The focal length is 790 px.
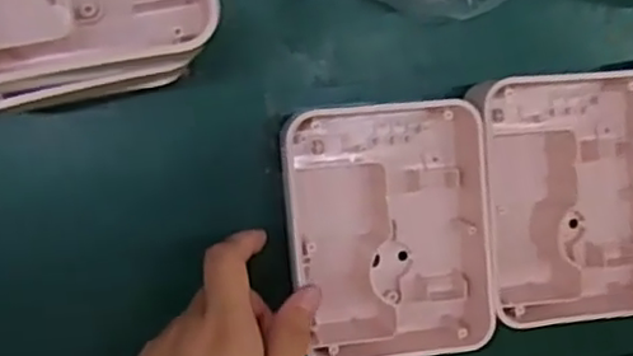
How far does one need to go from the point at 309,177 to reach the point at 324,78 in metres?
0.05

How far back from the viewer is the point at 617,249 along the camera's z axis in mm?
441

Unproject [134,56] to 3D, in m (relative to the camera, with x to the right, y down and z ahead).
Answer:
(-0.072, -0.048, 0.309)

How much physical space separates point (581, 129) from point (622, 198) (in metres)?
0.05

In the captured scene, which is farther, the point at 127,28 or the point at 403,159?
the point at 403,159

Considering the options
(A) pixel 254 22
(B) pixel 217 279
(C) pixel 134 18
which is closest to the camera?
(C) pixel 134 18

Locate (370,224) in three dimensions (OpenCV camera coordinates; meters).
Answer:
(0.030, 0.025, 0.429)

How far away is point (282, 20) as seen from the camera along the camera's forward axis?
409 mm

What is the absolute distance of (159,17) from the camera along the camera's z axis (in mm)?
307

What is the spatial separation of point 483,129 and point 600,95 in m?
0.09

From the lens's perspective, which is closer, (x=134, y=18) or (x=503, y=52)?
(x=134, y=18)

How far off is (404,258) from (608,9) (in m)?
0.18

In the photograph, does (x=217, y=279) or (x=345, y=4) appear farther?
(x=345, y=4)

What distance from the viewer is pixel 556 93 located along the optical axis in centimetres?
42.9

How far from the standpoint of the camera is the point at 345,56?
0.42 meters

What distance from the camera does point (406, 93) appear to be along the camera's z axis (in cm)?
42.6

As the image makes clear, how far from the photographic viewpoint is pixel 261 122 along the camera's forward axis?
418mm

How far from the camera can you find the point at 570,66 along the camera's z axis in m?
0.44

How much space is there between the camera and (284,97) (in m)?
0.42

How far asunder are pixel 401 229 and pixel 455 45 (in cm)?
10.4

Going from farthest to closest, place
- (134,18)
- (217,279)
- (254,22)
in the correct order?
(254,22)
(217,279)
(134,18)

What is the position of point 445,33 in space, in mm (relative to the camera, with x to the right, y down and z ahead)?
(70, -78, 422)

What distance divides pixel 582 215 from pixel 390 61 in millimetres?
137
